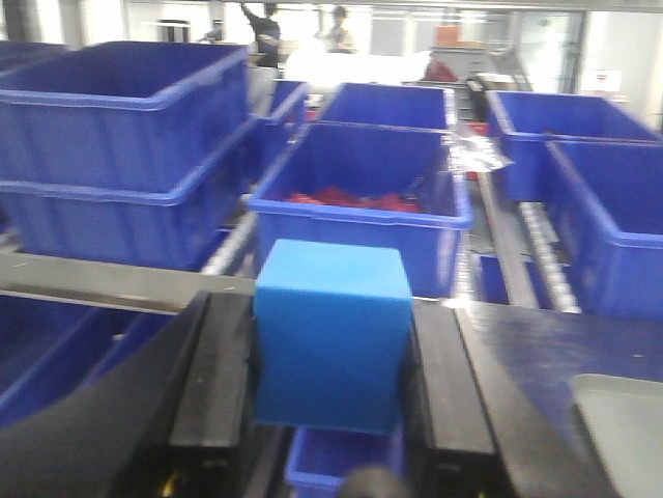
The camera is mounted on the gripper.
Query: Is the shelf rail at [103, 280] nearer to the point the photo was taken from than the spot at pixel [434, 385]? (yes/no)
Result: No
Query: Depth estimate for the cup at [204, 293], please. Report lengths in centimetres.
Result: Can't see any cup
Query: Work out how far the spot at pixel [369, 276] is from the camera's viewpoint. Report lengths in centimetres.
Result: 11.1 cm
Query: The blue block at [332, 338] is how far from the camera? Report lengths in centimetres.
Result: 10.7 cm
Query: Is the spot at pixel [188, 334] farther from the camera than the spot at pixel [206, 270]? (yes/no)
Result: No
